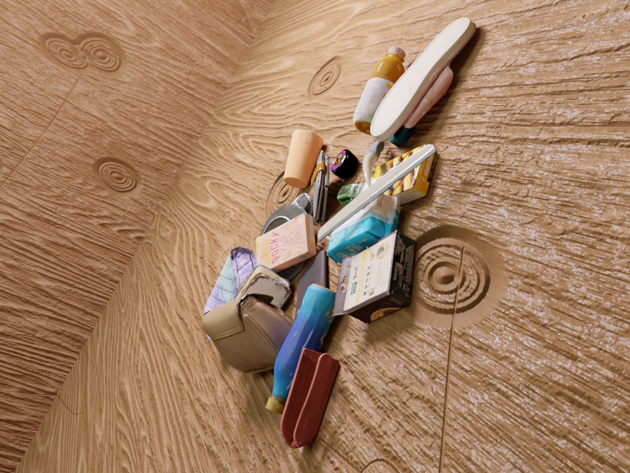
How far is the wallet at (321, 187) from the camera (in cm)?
126.1
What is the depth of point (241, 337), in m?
1.061
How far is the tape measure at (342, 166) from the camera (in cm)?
124.4
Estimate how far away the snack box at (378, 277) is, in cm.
92.6
